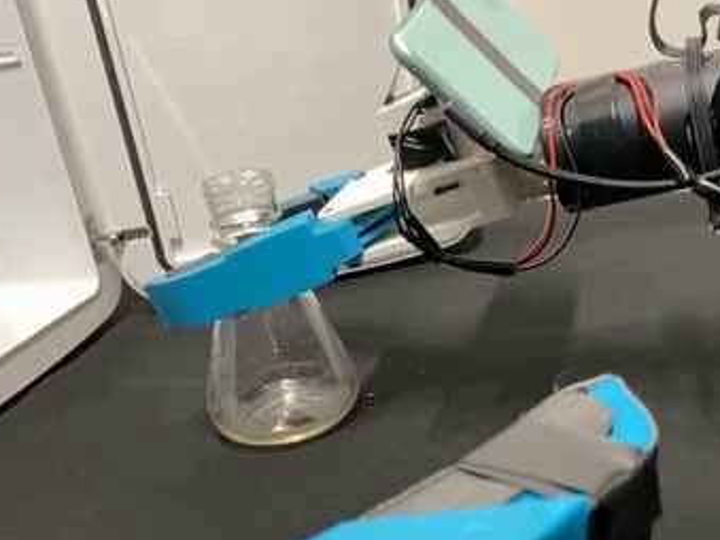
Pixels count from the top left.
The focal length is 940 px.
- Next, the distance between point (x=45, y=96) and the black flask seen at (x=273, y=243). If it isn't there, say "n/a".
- n/a
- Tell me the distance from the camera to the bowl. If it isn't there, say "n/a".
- n/a
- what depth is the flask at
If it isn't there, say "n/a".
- 488 mm
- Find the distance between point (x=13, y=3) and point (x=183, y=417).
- 304 mm
